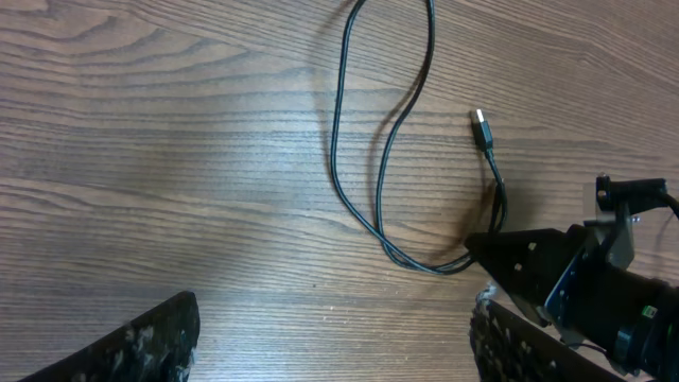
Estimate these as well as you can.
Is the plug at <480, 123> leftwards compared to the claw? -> Nope.
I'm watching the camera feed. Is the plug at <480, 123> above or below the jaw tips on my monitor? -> Above.
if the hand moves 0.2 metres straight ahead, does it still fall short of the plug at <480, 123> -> Yep.
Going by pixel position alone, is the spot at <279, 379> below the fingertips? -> Yep.
